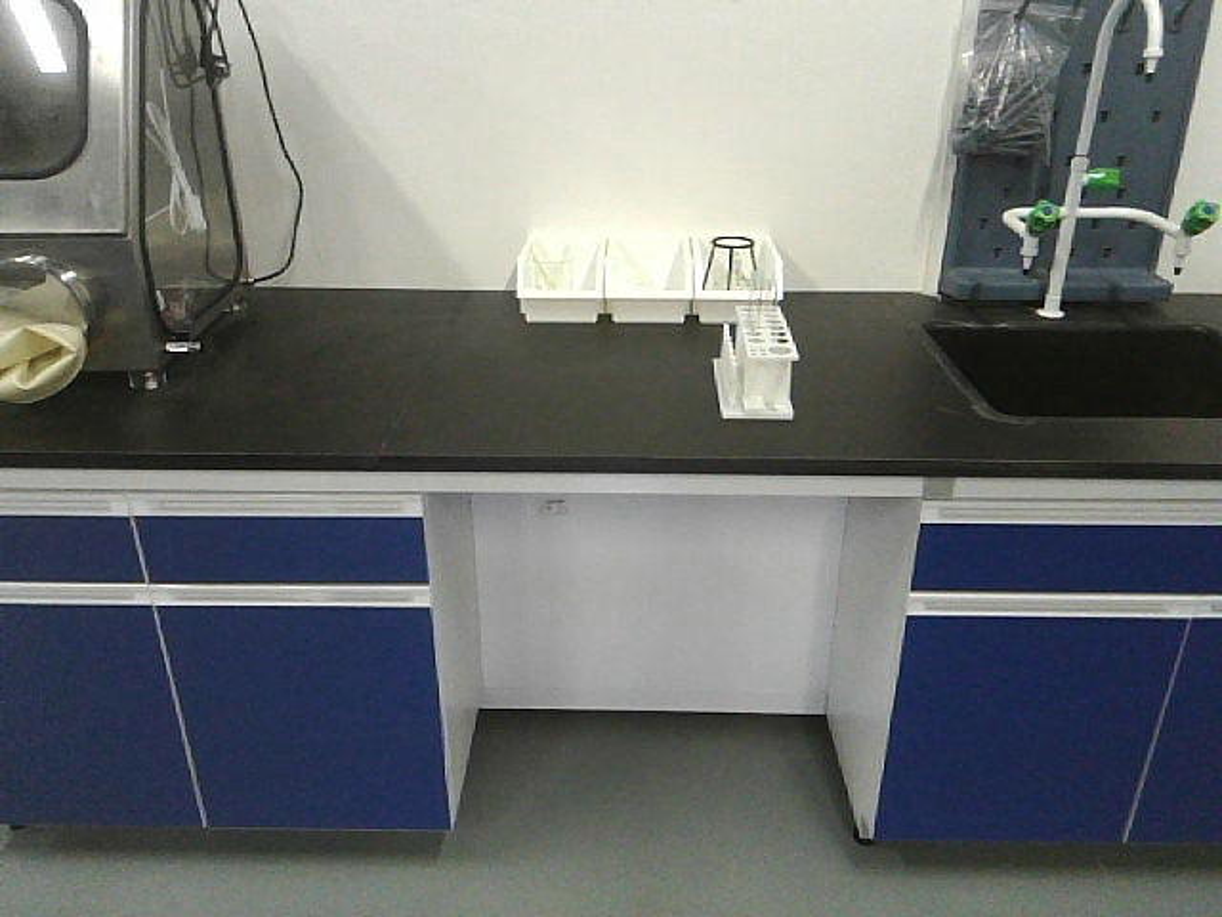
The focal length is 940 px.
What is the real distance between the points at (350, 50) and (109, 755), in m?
1.284
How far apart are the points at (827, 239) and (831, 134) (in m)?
0.191
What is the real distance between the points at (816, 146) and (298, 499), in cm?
113.3
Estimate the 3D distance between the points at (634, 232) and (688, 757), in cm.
101.0
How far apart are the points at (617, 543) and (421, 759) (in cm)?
49.2
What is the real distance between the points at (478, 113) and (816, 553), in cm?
101.7
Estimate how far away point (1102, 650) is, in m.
1.345
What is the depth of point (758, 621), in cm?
175.2
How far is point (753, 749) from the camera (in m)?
1.811
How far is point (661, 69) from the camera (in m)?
1.705
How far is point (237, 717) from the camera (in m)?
1.452
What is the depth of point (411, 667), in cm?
139.4
